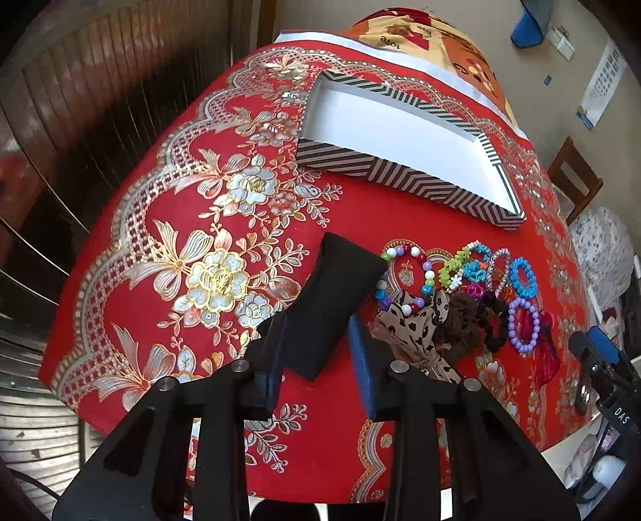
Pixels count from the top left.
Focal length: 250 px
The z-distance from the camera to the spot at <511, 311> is 22 cm.
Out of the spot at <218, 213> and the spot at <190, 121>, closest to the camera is the spot at <218, 213>.
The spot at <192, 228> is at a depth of 20 cm.
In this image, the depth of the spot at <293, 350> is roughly 16 cm.
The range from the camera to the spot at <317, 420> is 15 cm.
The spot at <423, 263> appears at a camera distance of 23 cm.
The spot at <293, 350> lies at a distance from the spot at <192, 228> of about 14 cm.
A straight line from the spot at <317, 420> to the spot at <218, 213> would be 19 cm long.
